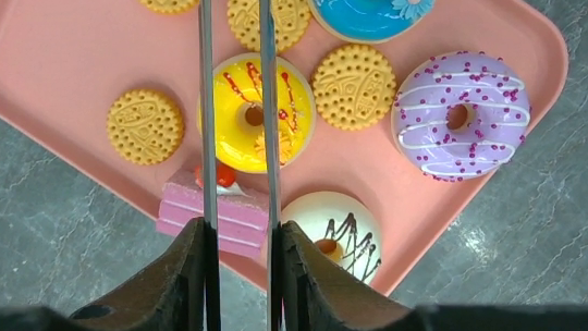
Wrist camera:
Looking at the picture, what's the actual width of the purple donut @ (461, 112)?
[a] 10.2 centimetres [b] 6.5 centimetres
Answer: b
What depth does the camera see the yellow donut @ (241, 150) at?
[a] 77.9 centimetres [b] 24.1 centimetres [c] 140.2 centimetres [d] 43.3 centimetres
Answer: b
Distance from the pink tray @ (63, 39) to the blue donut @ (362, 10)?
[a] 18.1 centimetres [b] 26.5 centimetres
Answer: a
